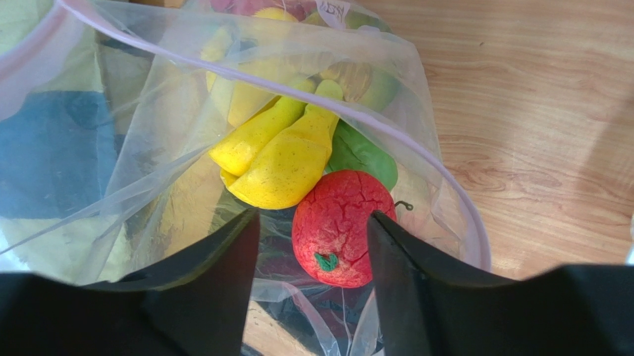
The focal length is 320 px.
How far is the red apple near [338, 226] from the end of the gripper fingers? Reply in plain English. approx 4.7 cm
